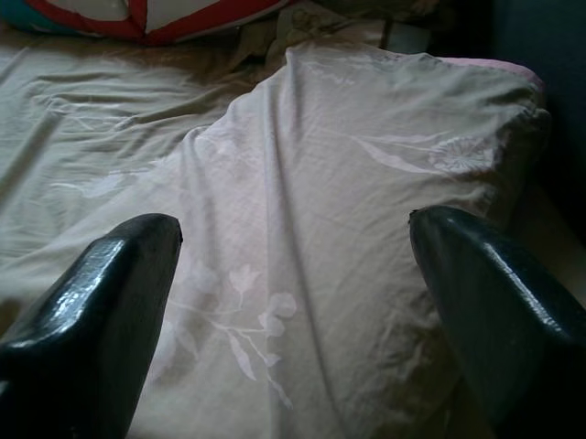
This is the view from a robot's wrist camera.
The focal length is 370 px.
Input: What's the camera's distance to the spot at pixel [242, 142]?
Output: 16.9 inches
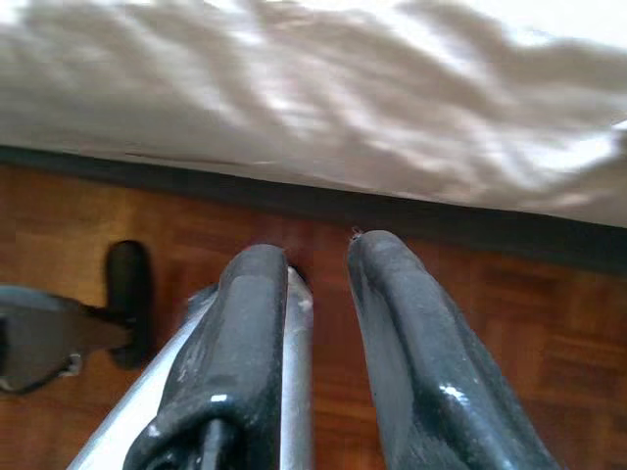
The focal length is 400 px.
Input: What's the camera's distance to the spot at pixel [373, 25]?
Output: 9.2 inches
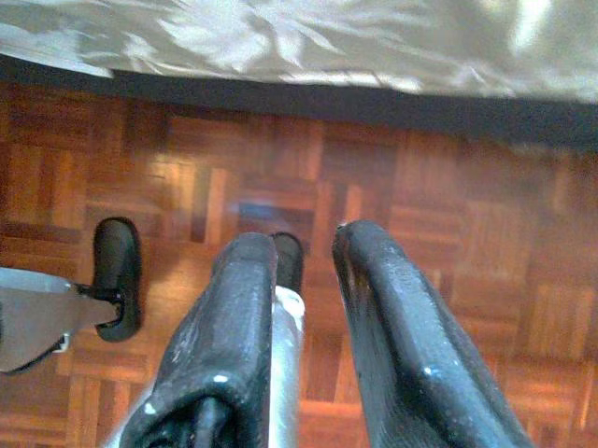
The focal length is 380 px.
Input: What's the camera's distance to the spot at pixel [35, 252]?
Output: 26.1 inches
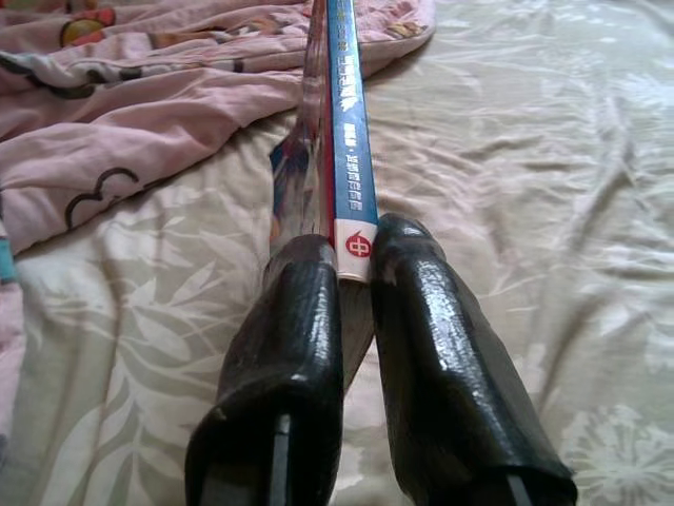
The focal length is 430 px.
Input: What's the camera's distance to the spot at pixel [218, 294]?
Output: 10.3 inches
